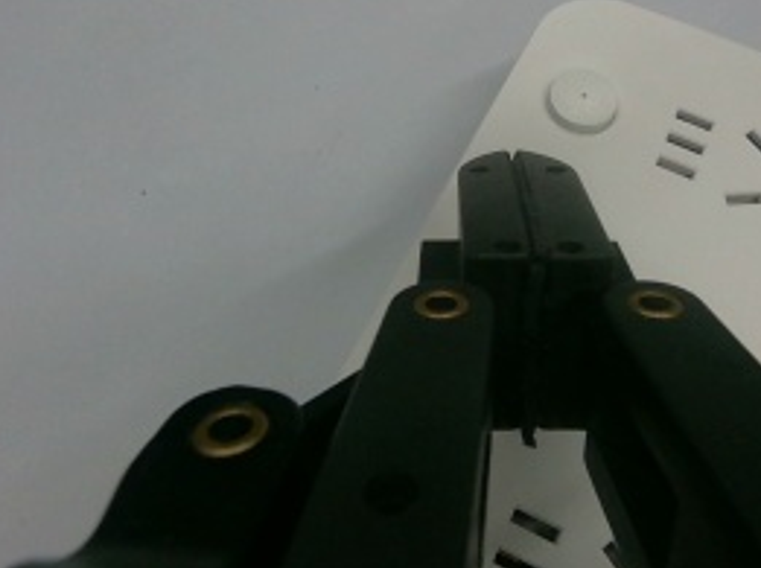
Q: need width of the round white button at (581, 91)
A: 14 mm
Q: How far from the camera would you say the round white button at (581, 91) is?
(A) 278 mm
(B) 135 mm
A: B
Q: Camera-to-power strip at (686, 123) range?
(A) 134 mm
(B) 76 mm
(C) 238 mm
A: A
